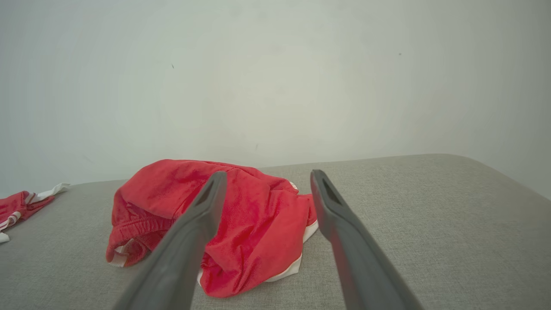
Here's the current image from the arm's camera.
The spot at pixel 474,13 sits 459 millimetres from the camera.
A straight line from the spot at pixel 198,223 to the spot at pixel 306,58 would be 562 millimetres long.
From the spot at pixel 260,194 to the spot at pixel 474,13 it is 655 millimetres.
